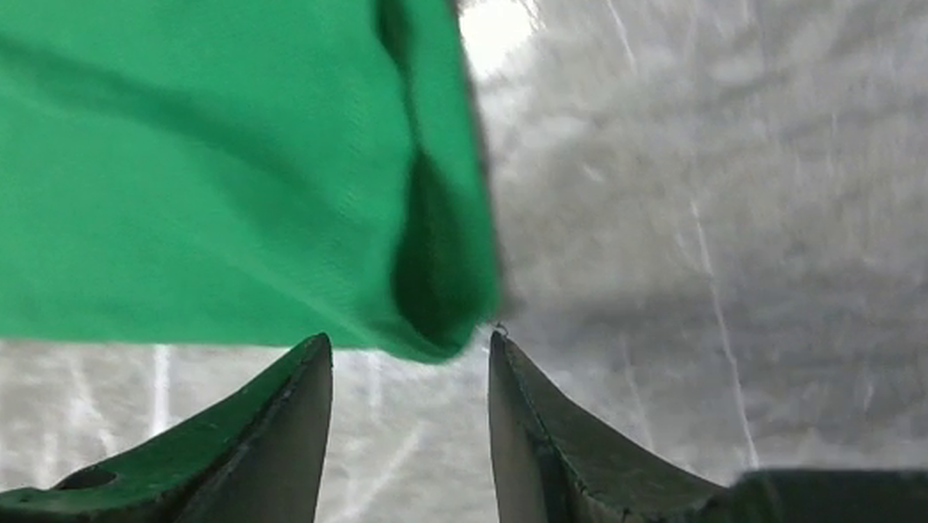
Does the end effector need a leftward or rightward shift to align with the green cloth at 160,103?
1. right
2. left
2
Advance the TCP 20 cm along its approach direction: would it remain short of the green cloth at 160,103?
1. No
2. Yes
1
